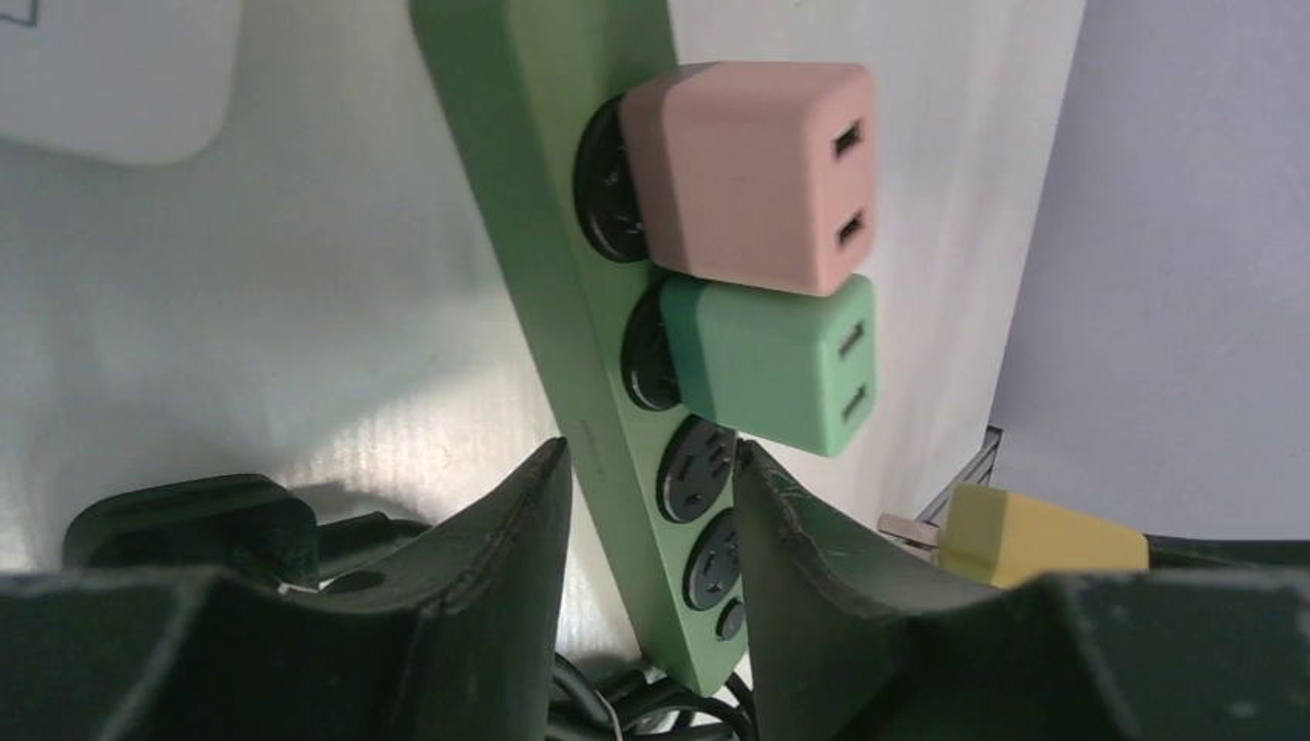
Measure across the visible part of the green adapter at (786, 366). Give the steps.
Real size: about 4.8 cm
Endpoints: (674, 366), (875, 366)
Size in pixels = 875 - 674 = 201 px
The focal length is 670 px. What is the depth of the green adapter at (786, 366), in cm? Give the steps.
Distance from the camera = focal length * real size / size in pixels = 670 * 4.8 / 201 = 16.0 cm
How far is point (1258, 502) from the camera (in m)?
0.583
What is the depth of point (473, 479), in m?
0.172
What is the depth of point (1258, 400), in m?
0.564
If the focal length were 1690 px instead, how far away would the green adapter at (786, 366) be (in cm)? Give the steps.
Distance from the camera = focal length * real size / size in pixels = 1690 * 4.8 / 201 = 40.4 cm
